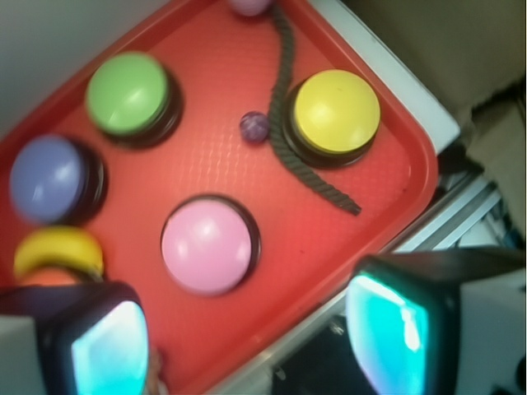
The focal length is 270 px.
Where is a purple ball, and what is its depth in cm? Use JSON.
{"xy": [254, 127], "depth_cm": 23.5}
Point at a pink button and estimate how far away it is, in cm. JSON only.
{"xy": [206, 244], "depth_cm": 21.5}
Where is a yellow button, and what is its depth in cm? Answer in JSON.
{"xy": [335, 111], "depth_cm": 21.4}
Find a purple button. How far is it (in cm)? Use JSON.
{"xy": [48, 177], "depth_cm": 22.1}
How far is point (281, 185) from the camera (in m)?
0.248
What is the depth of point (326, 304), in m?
0.231
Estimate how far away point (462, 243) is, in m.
0.237
